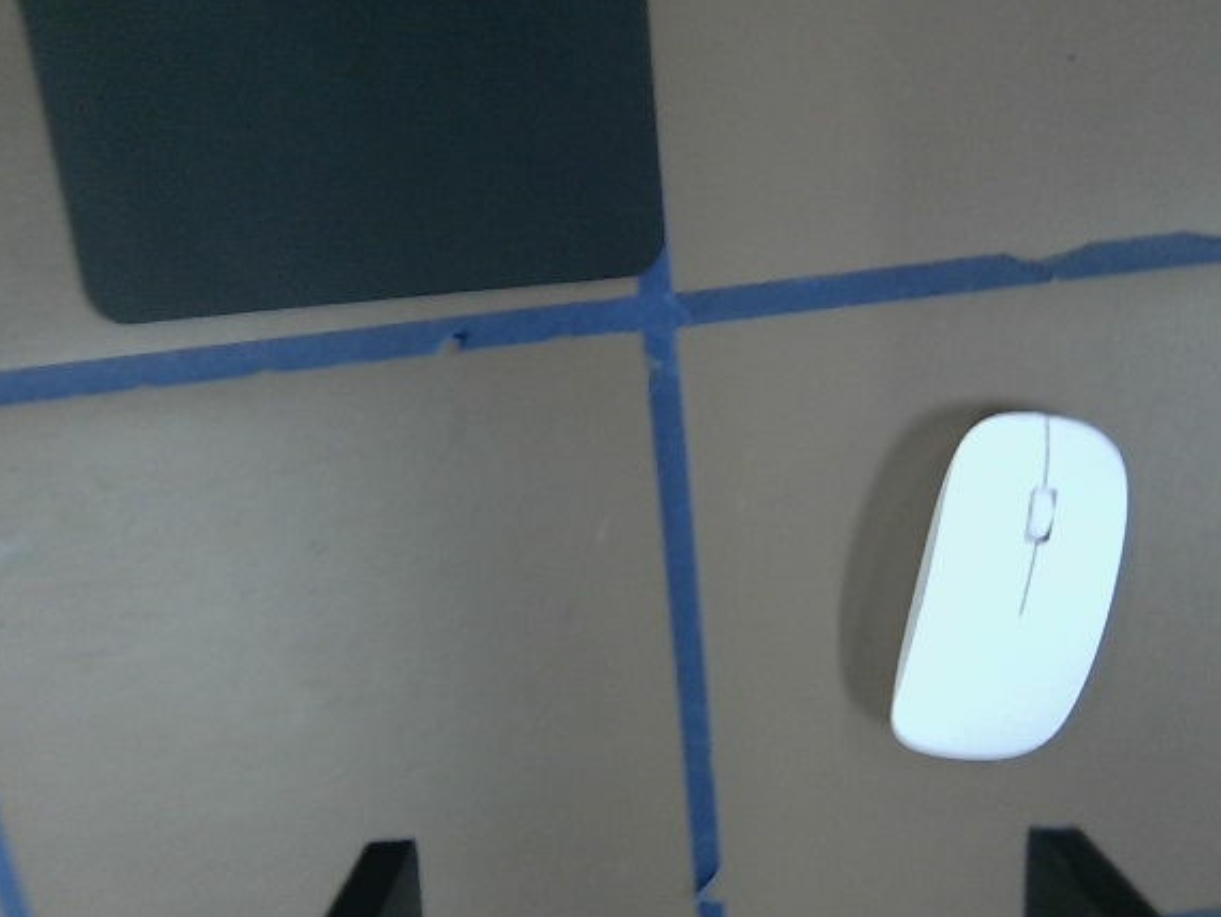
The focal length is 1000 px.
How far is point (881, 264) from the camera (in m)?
0.29
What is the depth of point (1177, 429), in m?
0.31
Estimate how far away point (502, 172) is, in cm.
27.5
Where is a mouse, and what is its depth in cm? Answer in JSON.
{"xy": [1012, 603], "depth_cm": 30.5}
